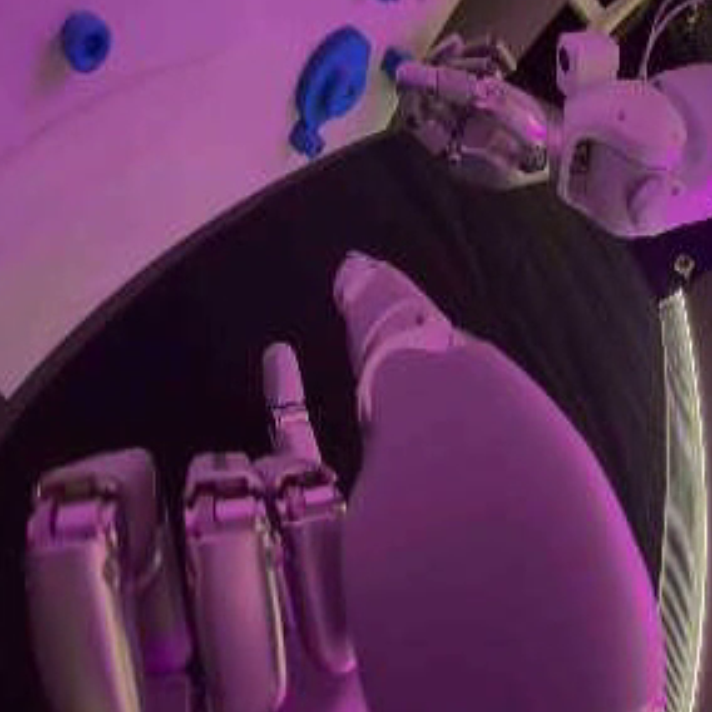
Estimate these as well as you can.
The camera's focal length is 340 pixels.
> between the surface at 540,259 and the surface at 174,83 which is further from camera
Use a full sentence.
Looking at the surface at 540,259 and the surface at 174,83, the one further back is the surface at 540,259.
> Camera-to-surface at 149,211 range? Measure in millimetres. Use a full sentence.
Along the camera's viewing axis, the surface at 149,211 is 167 mm out.
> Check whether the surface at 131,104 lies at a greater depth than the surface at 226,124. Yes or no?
No
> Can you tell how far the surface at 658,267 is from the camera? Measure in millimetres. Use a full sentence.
The distance from the camera to the surface at 658,267 is 2040 mm.
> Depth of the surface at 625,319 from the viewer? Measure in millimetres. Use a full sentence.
Relative to the camera, the surface at 625,319 sits at a depth of 1519 mm.
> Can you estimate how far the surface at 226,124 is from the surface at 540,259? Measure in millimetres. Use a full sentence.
The distance of the surface at 540,259 from the surface at 226,124 is about 1309 mm.
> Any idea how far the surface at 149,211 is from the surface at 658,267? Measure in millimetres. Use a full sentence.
Taking depth into account, the surface at 149,211 and the surface at 658,267 are 3200 mm apart.
